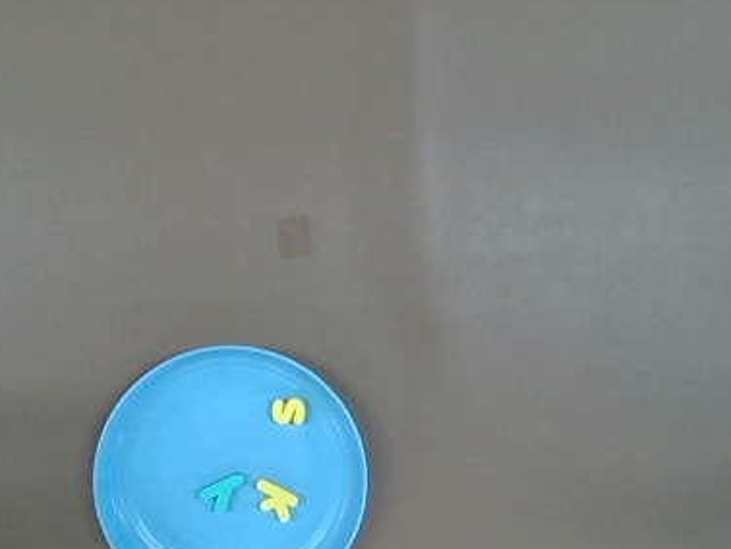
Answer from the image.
Q1. What's the as-the-crow-flies distance from pixel 409,319 to the blue plate at 167,526? Report lengths in millimetres. Tell me briefly.
A1. About 238 mm, straight-line.

Q2. What's the as-the-crow-flies distance from pixel 35,62 to pixel 449,242? Report lengths in millimetres. Tell me briefly.
A2. About 337 mm, straight-line.

Q3. What's the as-the-crow-flies distance from pixel 497,346 to pixel 29,331? Report lengths in millimetres. Tell me briefly.
A3. About 352 mm, straight-line.

Q4. What's the as-the-crow-flies distance from pixel 623,520 to pixel 588,248? Report lengths in millimetres. Tell me briefly.
A4. About 210 mm, straight-line.

Q5. camera to the blue plate at 167,526 distance pls
Report lengths in millimetres. Tell me briefly.
A5. 536 mm, roughly.

Q6. Give me the depth of pixel 623,520. Report lengths in millimetres. Tell me briefly.
A6. Around 583 mm.

Q7. Need depth of pixel 35,62 from the camera. Report lengths in millimetres. Tell me briefly.
A7. I'd say 545 mm.

Q8. How far into the scene is pixel 29,331, counting from the camera? Report lengths in millimetres. Tell me briefly.
A8. Looks like 537 mm.

